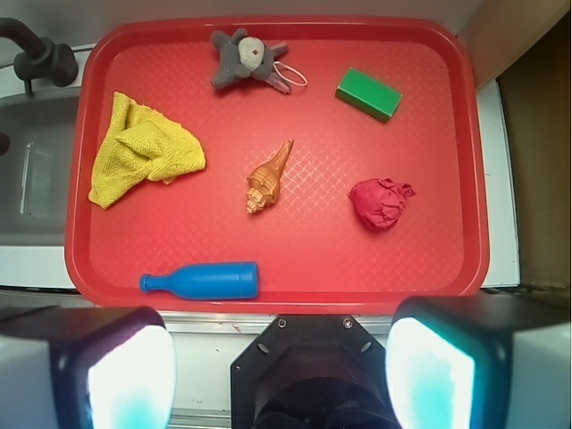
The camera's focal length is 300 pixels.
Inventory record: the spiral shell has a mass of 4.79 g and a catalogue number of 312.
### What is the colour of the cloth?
Yellow

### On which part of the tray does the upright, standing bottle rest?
The bottle is lying on its side, near the tray's front left.

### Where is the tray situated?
The tray appears to rest on a counter beside a sink with a dark tap.

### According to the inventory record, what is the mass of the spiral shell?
4.79 g

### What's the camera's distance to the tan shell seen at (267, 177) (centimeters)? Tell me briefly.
Estimated at 29.4 cm.

